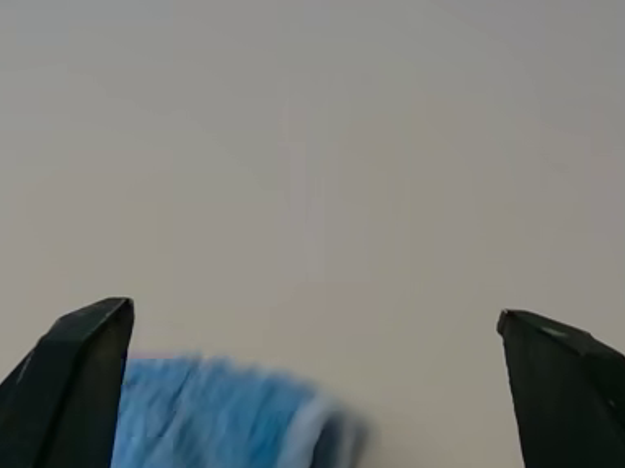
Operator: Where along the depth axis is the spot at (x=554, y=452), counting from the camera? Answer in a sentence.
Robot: The depth is 10.0 cm.
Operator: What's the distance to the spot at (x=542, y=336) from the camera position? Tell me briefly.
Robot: Depth: 10.8 cm.
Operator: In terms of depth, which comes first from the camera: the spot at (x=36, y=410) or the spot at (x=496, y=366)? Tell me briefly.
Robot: The spot at (x=36, y=410).
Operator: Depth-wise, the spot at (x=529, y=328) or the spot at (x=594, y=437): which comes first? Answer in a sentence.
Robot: Pretty sure it's the spot at (x=594, y=437).
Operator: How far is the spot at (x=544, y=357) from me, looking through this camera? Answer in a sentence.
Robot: It's 10.6 cm away.
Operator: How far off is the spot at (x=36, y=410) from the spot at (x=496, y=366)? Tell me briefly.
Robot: Straight line: 12.4 cm.
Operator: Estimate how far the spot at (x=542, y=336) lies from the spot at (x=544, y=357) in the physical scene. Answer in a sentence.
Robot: The distance is about 0.4 cm.
